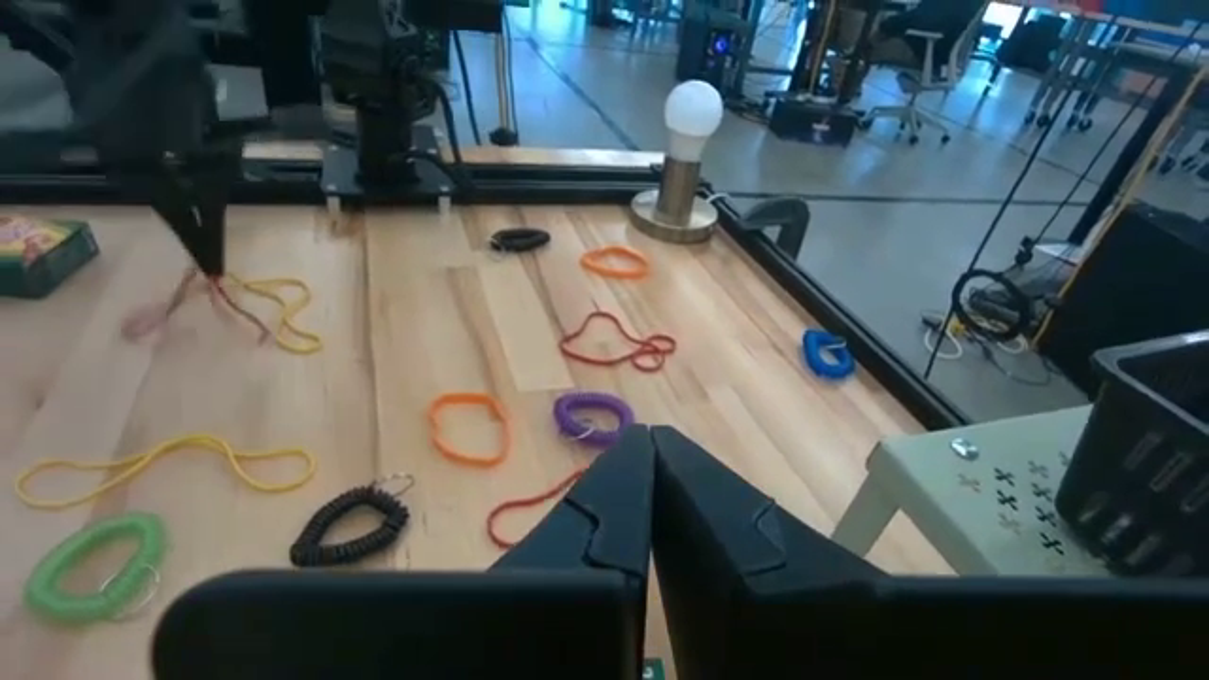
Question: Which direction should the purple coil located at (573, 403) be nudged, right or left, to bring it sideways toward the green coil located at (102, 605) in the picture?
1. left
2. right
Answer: 1. left

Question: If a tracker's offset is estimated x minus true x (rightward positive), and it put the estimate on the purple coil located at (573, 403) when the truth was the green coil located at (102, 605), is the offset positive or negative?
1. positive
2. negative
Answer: 1. positive

